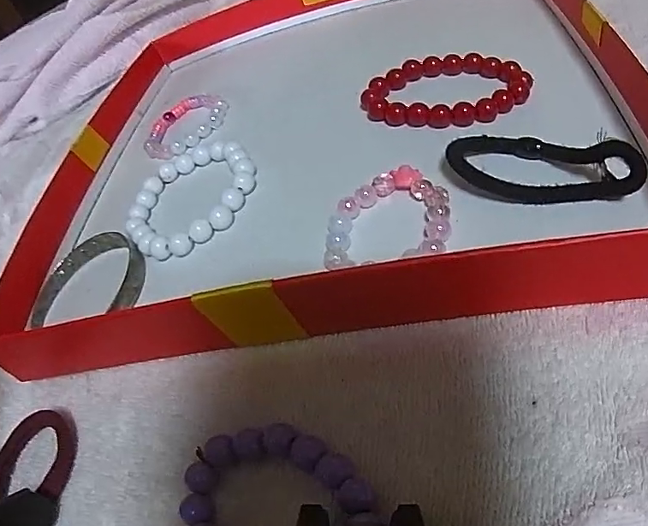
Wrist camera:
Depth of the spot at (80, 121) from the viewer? About 40.5 centimetres from the camera.
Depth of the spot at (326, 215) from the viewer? About 19.0 centimetres from the camera.
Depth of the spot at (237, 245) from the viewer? About 19.7 centimetres from the camera.
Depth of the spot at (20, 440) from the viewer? About 17.9 centimetres from the camera.
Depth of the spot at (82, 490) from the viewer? About 15.3 centimetres from the camera.
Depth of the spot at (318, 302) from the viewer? About 14.5 centimetres from the camera.
